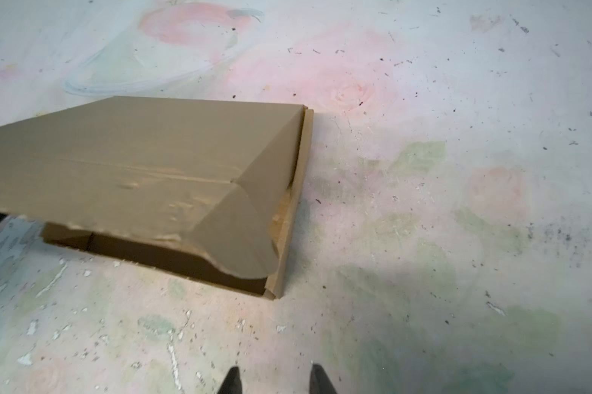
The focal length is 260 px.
How much space is there between your fingertips and the box at (161, 183)?
Answer:
8.5cm
